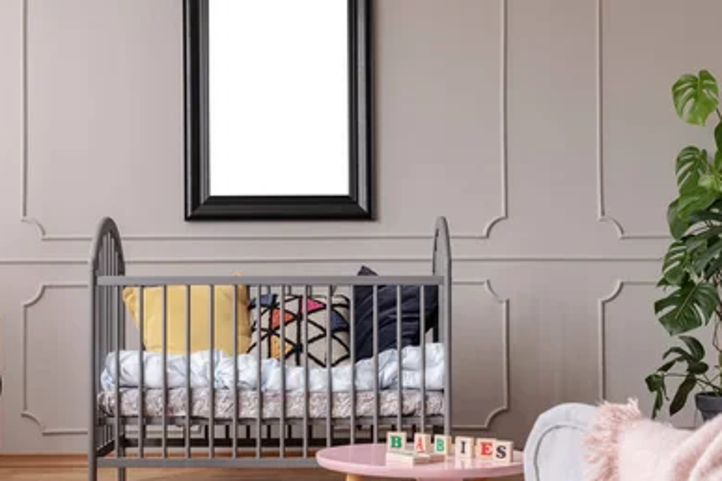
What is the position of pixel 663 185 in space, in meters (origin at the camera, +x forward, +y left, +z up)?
(4.26, -1.14, 0.21)

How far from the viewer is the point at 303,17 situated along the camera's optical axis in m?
4.24

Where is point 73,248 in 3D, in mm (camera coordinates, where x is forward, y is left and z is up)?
(4221, 1082, -32)

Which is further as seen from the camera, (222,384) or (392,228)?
(392,228)

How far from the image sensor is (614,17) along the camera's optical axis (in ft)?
14.1

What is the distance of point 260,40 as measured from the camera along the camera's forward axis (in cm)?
424

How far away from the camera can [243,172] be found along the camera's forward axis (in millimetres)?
4223

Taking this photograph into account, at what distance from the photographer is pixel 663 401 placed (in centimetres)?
411

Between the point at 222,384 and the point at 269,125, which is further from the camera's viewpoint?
the point at 269,125

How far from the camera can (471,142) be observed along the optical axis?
14.0 ft

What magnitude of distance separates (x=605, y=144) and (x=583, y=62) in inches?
12.7

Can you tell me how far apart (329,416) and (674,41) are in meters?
2.04

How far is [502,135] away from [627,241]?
618mm

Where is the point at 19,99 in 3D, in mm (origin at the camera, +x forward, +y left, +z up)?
(4240, 1285, 530)

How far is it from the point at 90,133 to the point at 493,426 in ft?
6.15

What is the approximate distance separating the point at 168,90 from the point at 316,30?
1.96 ft

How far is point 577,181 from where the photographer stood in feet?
14.0

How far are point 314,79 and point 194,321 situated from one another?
105 centimetres

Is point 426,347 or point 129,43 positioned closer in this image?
point 426,347

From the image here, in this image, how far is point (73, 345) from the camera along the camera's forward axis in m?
4.19

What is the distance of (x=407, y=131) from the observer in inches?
167
